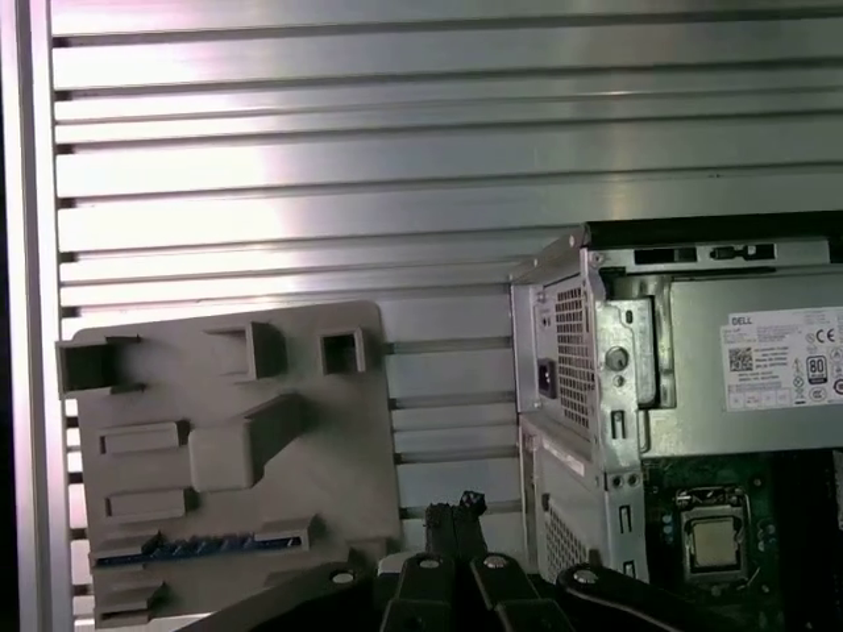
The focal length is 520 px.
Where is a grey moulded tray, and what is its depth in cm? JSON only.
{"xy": [235, 431], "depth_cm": 23.0}
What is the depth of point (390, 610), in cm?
9.3
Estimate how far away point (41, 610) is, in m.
0.37
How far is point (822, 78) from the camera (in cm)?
38.4
